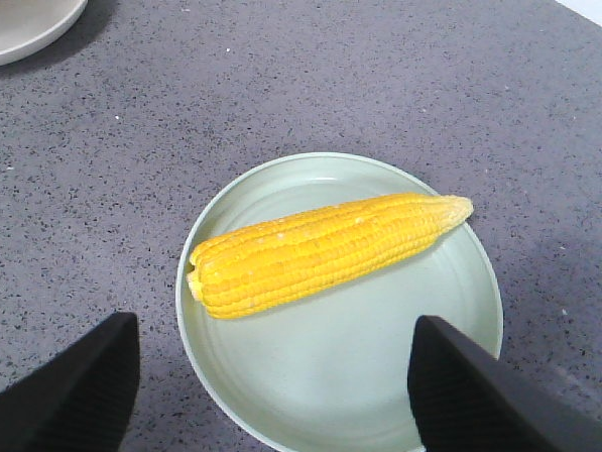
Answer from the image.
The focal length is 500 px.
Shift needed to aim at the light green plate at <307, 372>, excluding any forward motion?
18 mm right, then 112 mm down

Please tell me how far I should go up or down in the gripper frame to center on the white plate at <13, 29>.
70 mm up

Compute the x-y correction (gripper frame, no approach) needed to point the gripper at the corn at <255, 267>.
11 mm left, then 50 mm down

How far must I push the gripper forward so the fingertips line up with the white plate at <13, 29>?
320 mm

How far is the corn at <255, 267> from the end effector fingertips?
153 mm

